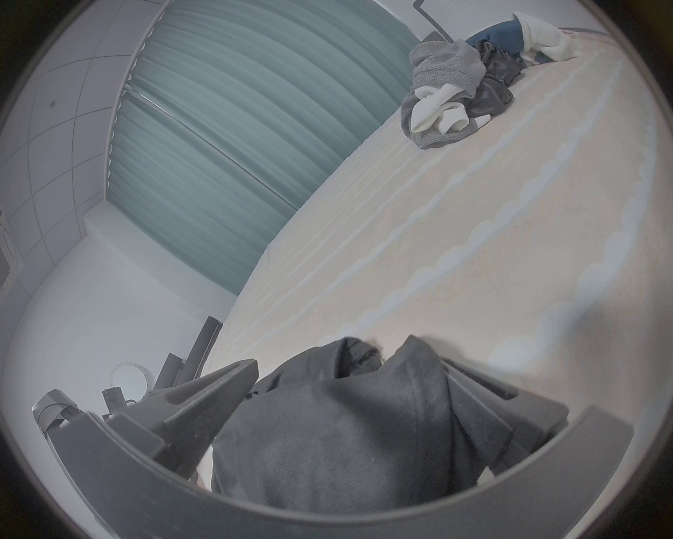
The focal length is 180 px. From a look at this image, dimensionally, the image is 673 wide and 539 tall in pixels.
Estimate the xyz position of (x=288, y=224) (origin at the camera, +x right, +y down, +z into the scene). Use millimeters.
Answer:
(-336, -323, 1241)

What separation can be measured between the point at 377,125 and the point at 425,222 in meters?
1.411

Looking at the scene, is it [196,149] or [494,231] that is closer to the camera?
[494,231]

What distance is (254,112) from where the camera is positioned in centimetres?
104.9

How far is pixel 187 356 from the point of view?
1703 mm

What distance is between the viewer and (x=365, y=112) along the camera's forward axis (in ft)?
3.483

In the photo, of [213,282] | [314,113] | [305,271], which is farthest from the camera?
[213,282]

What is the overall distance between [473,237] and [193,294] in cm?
269.4

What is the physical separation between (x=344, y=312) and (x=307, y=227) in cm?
45.5

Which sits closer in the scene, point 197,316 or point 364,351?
point 364,351

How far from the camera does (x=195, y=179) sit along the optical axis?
1.365 meters

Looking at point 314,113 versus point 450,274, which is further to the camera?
point 314,113

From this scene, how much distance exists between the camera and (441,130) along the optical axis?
19.7cm

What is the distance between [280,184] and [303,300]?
1.463 metres

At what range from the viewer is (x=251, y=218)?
165.5cm

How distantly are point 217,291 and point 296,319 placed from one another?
2526 mm

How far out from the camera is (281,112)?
3.499ft

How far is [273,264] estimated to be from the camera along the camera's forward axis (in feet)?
2.240

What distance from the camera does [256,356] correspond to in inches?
11.93

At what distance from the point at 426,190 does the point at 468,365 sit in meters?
0.187

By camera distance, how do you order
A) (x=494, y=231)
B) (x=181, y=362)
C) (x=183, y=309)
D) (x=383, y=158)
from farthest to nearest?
(x=183, y=309)
(x=181, y=362)
(x=383, y=158)
(x=494, y=231)

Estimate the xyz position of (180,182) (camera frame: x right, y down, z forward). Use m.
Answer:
(-1.568, -0.880, 1.364)

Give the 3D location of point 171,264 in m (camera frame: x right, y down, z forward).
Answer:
(-2.166, -0.069, 1.875)
